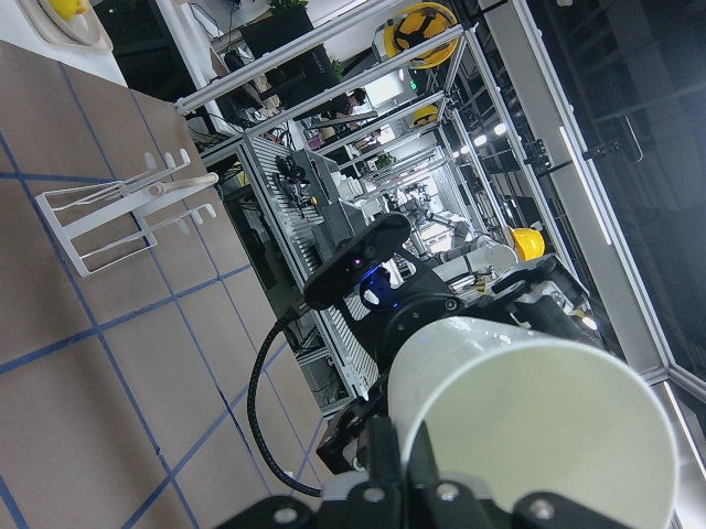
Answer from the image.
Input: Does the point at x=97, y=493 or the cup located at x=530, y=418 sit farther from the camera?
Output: point at x=97, y=493
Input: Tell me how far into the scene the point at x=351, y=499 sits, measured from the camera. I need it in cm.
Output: 11.2
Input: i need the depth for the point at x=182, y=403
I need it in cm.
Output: 85.2
